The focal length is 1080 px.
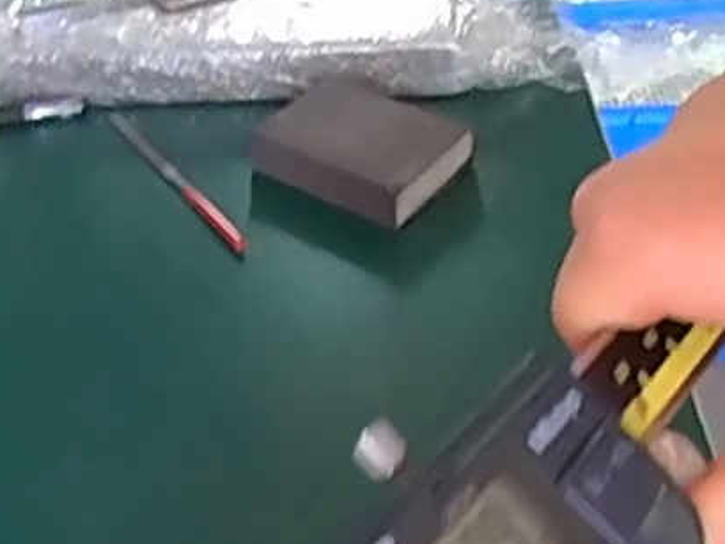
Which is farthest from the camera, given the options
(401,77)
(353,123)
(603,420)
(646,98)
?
(646,98)

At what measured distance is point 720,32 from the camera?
1.356 meters

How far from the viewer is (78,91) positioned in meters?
0.619

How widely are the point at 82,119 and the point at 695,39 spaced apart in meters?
0.956

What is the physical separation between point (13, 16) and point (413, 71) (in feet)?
0.789

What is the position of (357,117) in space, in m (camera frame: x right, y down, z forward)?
(-0.003, -0.080, 0.557)

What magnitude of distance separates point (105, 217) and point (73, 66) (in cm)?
8.9

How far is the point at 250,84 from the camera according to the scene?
2.022 feet

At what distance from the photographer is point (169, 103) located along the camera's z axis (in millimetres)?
627

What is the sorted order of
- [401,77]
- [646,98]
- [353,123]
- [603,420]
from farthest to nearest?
[646,98] → [401,77] → [353,123] → [603,420]

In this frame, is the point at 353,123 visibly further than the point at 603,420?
Yes

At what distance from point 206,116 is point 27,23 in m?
0.119

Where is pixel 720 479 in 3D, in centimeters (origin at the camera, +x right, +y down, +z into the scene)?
(5.1, 3.0, 15.7)

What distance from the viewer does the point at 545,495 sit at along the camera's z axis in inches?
5.54

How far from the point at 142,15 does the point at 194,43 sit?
1.79 inches

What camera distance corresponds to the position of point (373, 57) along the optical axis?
1.986 feet

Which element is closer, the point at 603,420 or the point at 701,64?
the point at 603,420

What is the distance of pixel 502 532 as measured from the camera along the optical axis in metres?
0.138

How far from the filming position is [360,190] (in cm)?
53.4

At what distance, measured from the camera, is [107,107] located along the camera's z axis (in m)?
0.620

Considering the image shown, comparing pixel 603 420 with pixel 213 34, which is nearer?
pixel 603 420

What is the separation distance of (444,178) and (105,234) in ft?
0.647

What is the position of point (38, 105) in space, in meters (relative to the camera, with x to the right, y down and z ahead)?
(-0.189, -0.097, 0.622)
